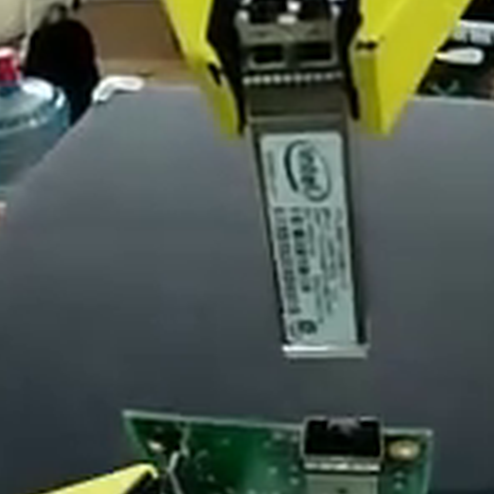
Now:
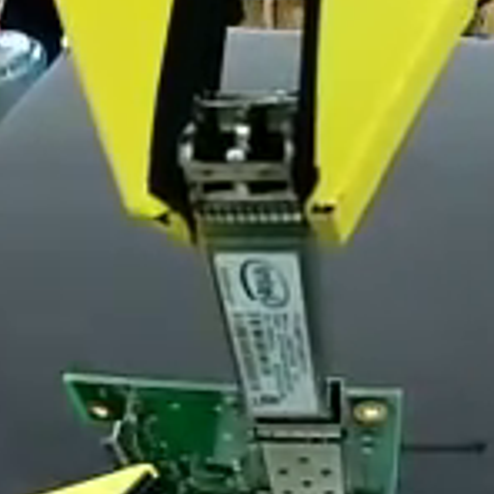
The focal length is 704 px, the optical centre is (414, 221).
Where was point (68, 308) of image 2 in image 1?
[101, 346]
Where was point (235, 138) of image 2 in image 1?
moved
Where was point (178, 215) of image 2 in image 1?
moved
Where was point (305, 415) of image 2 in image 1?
moved
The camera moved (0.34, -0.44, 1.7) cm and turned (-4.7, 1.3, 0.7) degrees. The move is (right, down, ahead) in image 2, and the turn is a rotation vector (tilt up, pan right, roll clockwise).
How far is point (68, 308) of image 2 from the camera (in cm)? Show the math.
In image 1: (101, 346)
Lens distortion: too large to triangulate
Estimated depth ≈ 32.4 cm
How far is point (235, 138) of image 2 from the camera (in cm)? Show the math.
In image 1: it moved, so can't triangulate
Estimated depth ≈ 9.2 cm
